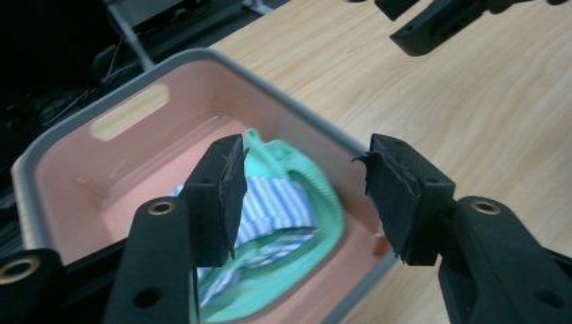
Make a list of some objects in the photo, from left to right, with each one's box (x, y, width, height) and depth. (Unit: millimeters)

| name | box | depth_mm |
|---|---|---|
| pink plastic bin | [12, 50, 381, 273] | 281 |
| blue white striped cloth | [200, 177, 116, 131] | 244 |
| green cloth | [201, 130, 143, 193] | 221 |

